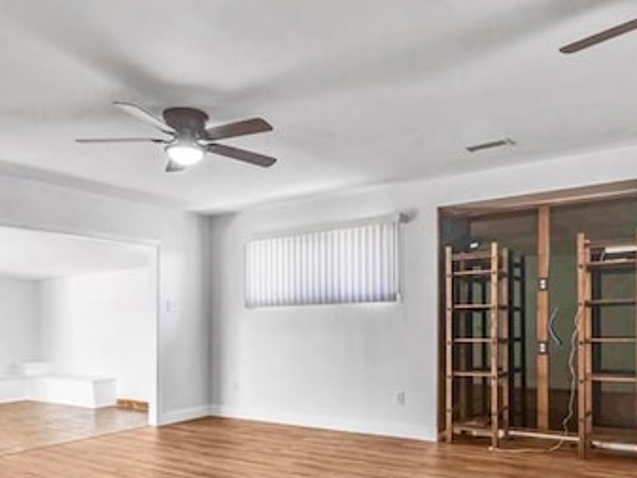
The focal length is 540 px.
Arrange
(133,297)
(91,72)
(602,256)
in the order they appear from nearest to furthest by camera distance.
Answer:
(91,72) → (602,256) → (133,297)

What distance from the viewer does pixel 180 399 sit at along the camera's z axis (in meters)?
6.24

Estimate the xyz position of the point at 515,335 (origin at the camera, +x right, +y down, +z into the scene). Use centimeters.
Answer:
(195, 96, 524)

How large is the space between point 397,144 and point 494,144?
75 cm

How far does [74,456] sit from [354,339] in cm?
283

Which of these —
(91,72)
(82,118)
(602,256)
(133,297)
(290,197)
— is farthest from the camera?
(133,297)

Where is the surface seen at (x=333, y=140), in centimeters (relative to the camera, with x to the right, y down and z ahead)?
(12, -72, 420)

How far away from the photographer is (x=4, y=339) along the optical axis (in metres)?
8.47

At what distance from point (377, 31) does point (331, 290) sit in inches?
138

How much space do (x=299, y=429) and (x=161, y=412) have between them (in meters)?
1.63

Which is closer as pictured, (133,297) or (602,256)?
(602,256)

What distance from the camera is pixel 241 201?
617cm

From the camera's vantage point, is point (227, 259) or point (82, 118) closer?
point (82, 118)

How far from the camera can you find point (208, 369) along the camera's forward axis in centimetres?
671

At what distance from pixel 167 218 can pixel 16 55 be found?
12.0 feet

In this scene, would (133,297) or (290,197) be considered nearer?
(290,197)

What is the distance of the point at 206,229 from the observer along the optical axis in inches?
273

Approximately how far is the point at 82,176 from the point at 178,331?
86.2 inches

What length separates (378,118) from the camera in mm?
3744

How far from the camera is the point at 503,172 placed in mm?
5034

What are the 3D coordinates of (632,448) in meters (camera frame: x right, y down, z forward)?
(2.61, 1.75, 4.27)

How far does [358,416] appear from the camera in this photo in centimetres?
544

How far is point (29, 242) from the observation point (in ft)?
20.6
